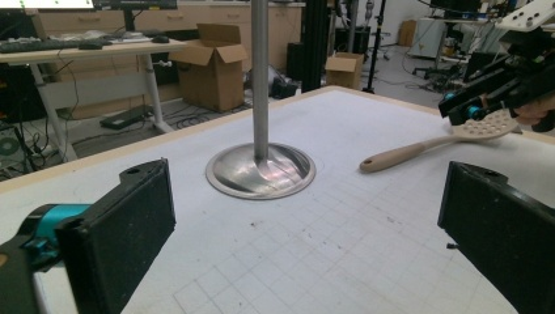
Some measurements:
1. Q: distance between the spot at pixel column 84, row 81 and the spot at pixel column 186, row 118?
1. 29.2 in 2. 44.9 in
1
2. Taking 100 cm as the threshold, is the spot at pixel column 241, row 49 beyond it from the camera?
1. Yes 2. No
1
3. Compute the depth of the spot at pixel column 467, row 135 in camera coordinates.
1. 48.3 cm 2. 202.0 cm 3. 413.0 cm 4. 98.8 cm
1
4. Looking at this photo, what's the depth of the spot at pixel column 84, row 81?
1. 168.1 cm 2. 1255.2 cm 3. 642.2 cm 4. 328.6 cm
1
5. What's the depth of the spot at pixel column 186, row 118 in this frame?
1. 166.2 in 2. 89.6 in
2
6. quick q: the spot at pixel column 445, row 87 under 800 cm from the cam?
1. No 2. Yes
2
